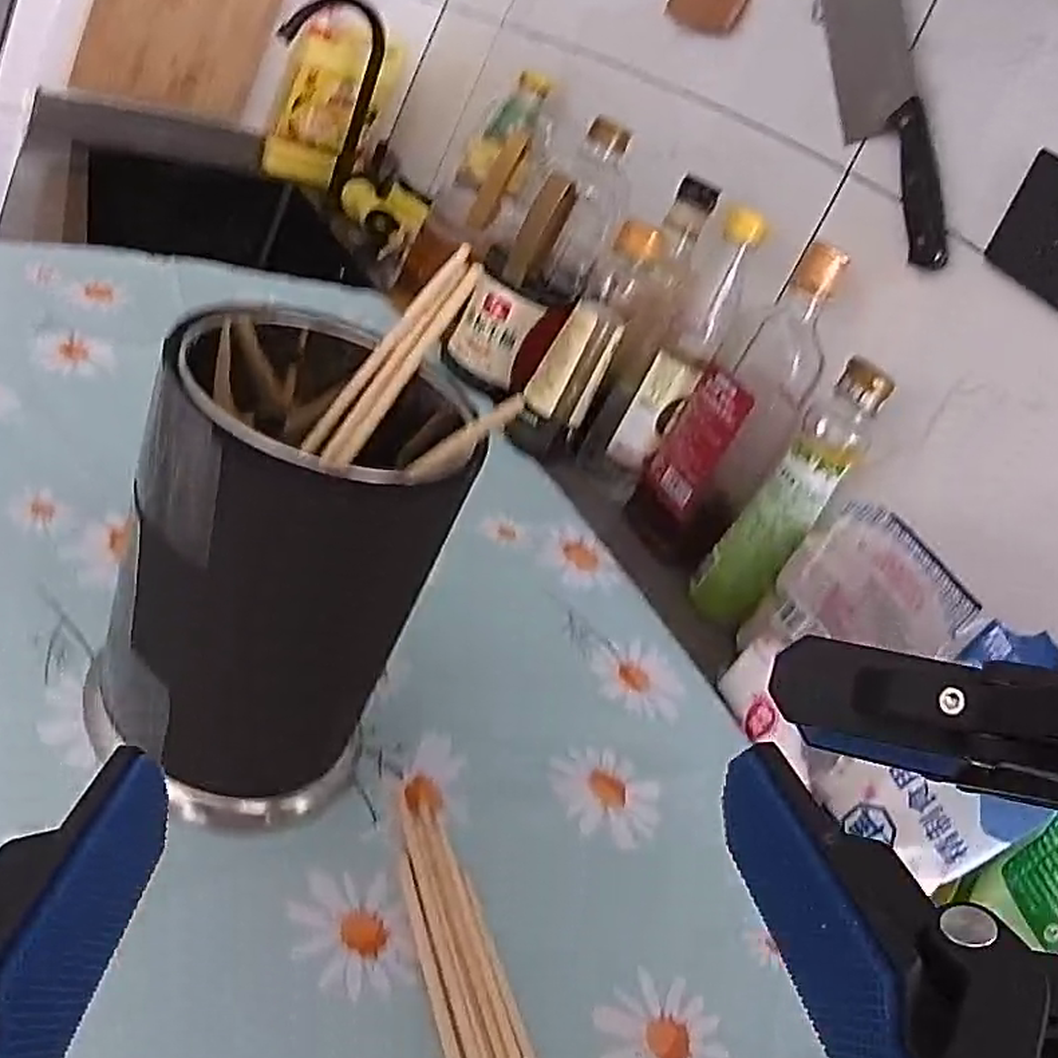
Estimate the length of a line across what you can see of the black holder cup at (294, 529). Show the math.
True span ~ 19.4 cm
Opposite edges: (227, 823), (343, 321)
Span in the image = sqrt((343 - 227)**2 + (823 - 321)**2) = 515 px
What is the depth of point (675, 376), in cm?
58.4
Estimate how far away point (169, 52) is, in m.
0.94
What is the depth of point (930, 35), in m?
0.44
